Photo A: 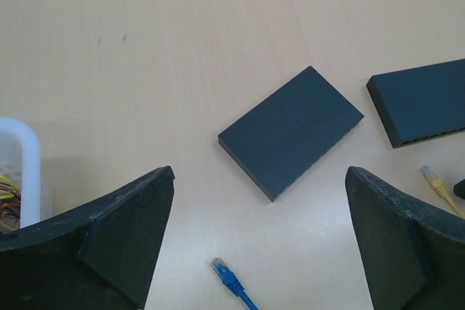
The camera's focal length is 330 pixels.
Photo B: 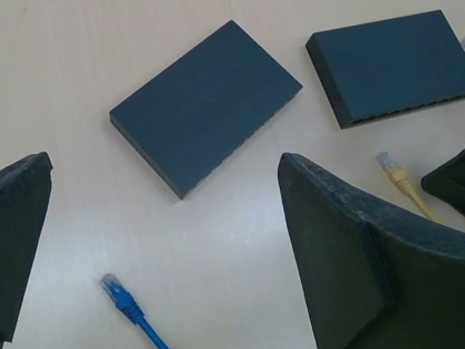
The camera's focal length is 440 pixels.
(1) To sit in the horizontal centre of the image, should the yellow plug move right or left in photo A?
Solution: Left.
